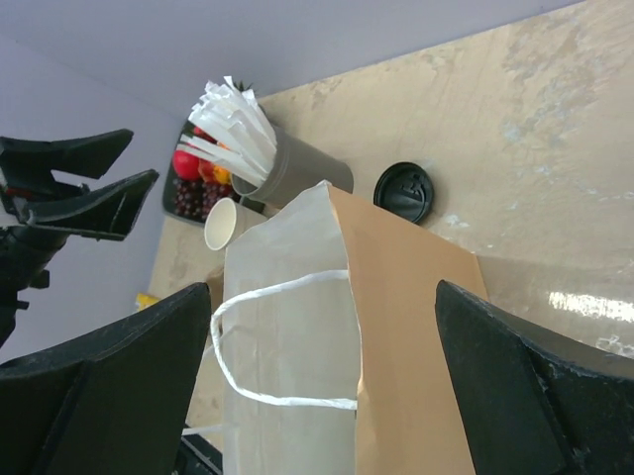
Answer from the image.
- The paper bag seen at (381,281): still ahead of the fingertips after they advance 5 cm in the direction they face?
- yes
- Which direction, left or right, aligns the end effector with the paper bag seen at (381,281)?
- Measured against the claw, the paper bag seen at (381,281) lies right.
